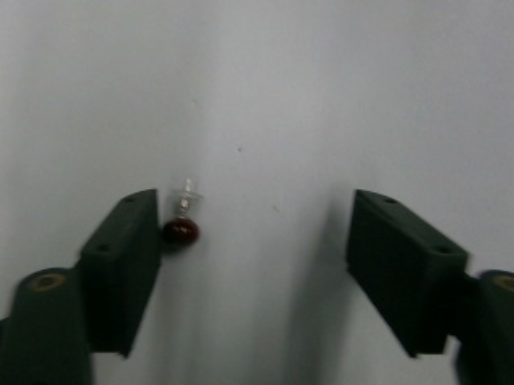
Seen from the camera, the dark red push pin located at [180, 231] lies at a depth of 0.108 meters.
